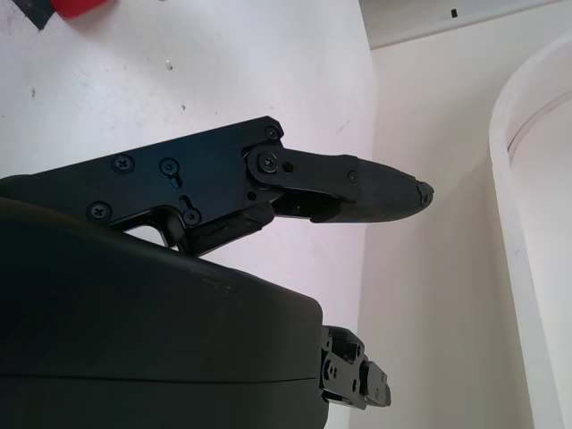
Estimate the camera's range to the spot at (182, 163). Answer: roughly 8.1 cm
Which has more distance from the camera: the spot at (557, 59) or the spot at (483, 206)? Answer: the spot at (557, 59)
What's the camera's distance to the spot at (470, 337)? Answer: roughly 60.9 cm
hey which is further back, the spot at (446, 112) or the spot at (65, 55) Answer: the spot at (446, 112)
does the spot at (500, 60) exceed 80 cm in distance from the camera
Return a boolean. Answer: true
